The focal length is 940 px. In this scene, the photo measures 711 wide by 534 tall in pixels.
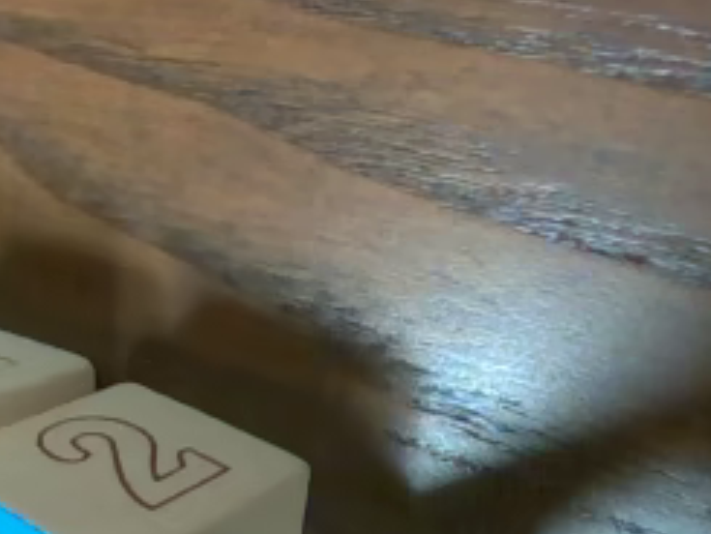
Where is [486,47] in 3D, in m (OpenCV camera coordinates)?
(0.010, -0.018, 0.083)

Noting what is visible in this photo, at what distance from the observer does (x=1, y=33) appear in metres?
0.115

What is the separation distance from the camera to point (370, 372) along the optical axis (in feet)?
0.311

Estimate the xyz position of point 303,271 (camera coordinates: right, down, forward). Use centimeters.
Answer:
(-0.6, 0.1, 9.7)

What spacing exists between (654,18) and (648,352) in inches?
1.00

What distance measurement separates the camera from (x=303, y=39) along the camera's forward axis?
9.2cm

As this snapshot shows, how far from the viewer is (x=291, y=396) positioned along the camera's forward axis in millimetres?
101

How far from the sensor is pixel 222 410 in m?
0.107

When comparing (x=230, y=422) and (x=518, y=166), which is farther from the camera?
(x=230, y=422)

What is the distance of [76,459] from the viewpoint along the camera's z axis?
9.2cm

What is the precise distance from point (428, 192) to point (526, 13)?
17mm

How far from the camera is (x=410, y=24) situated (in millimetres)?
86

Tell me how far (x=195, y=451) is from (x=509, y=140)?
4.5 centimetres

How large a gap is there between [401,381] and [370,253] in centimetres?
1.3

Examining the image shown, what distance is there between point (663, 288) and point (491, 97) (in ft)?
0.069

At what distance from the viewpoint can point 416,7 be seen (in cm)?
8.5

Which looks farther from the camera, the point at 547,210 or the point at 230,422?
the point at 230,422

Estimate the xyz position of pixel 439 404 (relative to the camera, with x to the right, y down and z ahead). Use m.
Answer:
(0.008, 0.013, 0.091)

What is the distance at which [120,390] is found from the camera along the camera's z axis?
0.357ft

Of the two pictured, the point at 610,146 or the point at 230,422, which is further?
the point at 230,422
